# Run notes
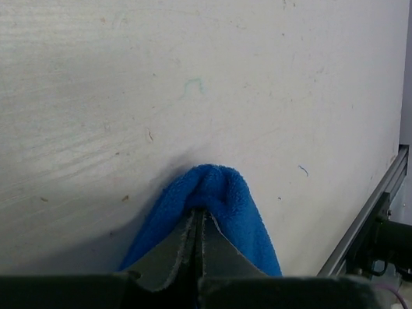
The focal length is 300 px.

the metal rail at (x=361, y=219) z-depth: 43.3 cm
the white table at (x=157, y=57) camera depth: 13.5 cm
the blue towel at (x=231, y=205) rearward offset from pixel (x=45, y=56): 4.0 cm
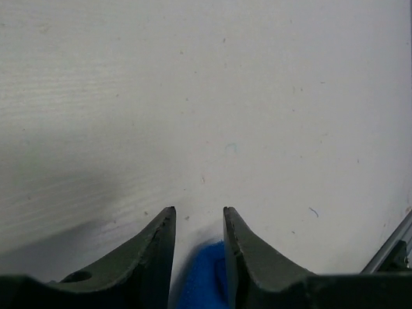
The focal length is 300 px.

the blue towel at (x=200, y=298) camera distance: 20.1 cm
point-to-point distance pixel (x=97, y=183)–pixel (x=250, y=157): 12.9 cm
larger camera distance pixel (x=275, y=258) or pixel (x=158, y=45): pixel (x=158, y=45)
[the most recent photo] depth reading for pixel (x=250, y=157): 25.0 cm
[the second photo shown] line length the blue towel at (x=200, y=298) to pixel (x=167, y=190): 7.6 cm
